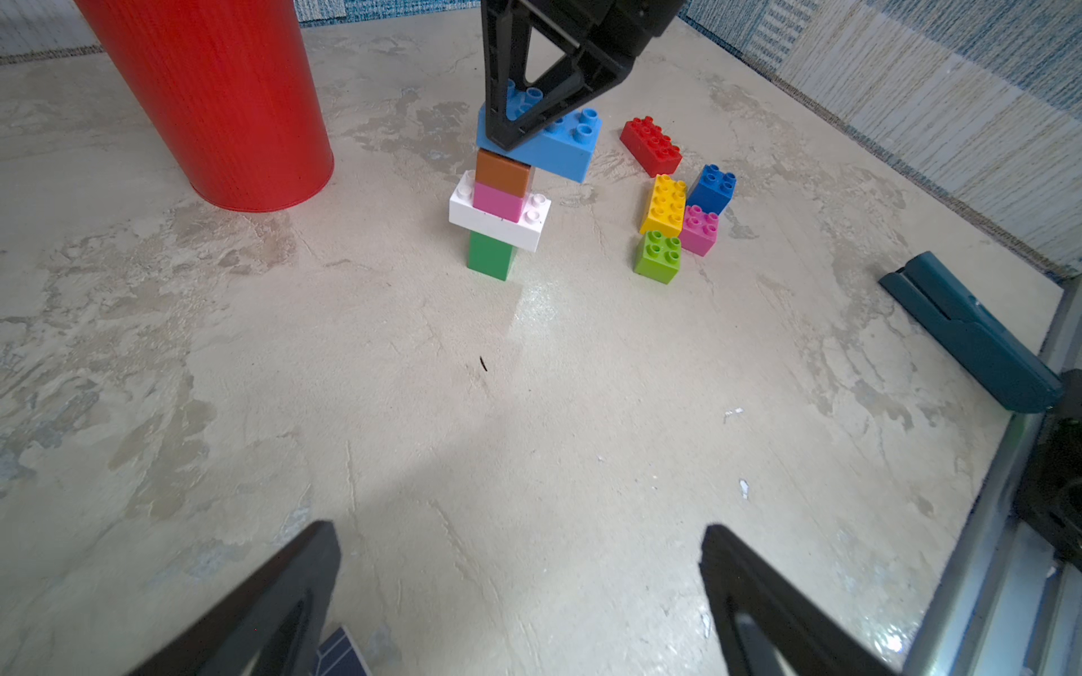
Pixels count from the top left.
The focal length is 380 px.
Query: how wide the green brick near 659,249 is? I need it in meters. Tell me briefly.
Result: About 0.036m, judging by the image.
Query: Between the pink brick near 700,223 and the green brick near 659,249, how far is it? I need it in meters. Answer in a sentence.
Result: That's roughly 0.066m.
